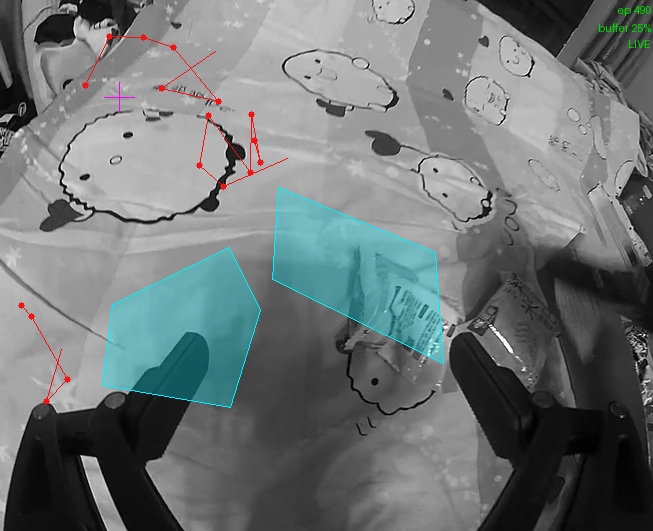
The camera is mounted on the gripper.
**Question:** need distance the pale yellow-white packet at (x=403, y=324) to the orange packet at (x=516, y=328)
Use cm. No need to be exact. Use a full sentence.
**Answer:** The distance of the pale yellow-white packet at (x=403, y=324) from the orange packet at (x=516, y=328) is about 10 cm.

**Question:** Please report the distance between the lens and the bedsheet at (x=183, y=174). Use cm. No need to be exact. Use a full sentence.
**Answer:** The camera sees the bedsheet at (x=183, y=174) at a depth of 20 cm.

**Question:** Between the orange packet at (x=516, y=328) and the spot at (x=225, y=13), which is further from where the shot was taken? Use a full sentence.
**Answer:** Comparing the orange packet at (x=516, y=328) and the spot at (x=225, y=13), the more distant object is the spot at (x=225, y=13).

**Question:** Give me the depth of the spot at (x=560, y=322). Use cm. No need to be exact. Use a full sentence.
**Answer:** In camera coordinates, the spot at (x=560, y=322) has a depth of 23 cm.

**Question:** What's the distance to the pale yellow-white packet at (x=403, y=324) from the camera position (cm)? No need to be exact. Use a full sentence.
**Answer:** The camera's distance to the pale yellow-white packet at (x=403, y=324) comes out to 17 cm.

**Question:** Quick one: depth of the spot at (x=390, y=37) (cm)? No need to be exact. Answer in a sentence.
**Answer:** The camera's distance to the spot at (x=390, y=37) comes out to 39 cm.

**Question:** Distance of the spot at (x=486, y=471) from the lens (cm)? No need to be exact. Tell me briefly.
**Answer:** The depth of the spot at (x=486, y=471) is 15 cm.

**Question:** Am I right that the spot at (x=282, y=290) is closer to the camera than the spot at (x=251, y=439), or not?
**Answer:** no

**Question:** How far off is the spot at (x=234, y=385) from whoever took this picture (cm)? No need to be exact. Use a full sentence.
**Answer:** Measured from the camera, the spot at (x=234, y=385) is 15 cm away.

